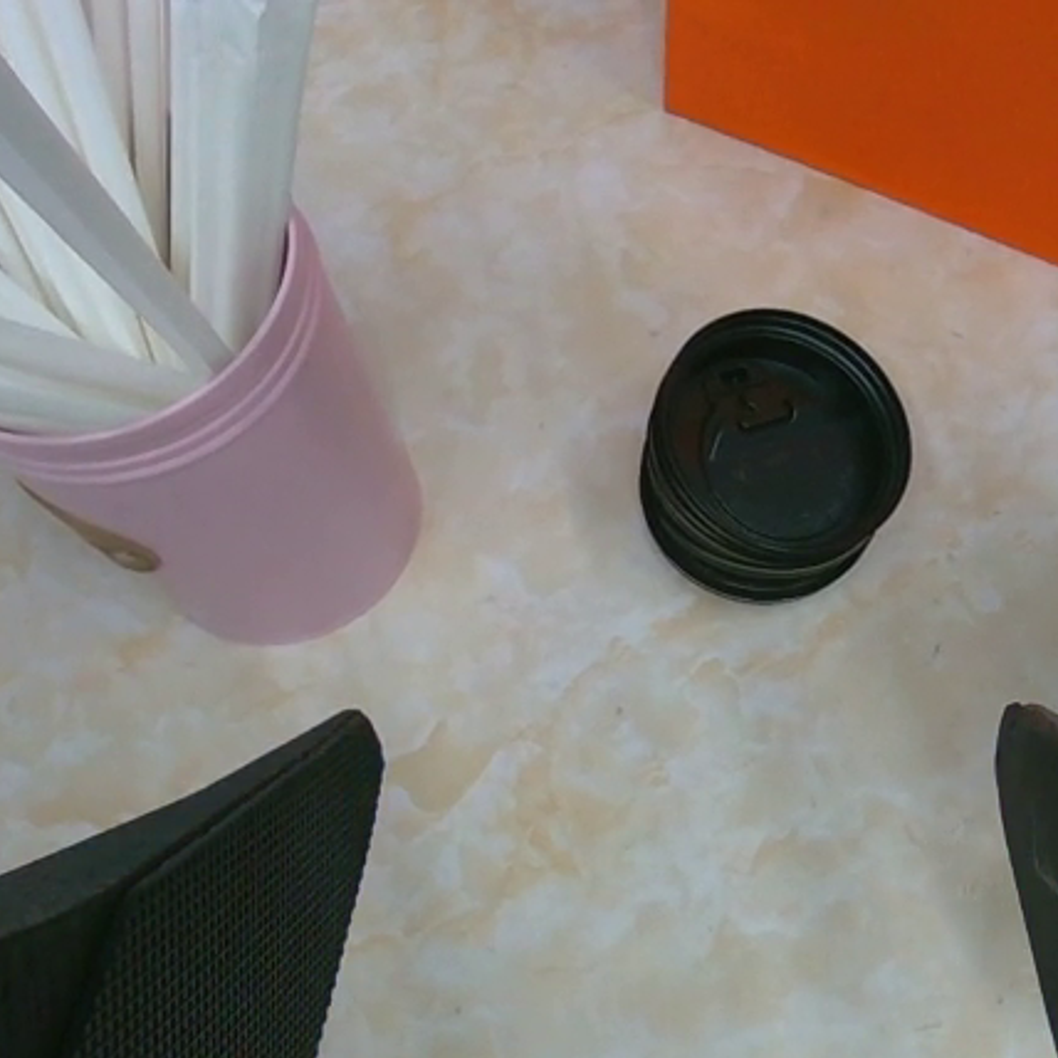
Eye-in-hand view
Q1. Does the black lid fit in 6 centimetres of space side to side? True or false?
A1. false

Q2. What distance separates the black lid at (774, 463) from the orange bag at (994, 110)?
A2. 17.4 centimetres

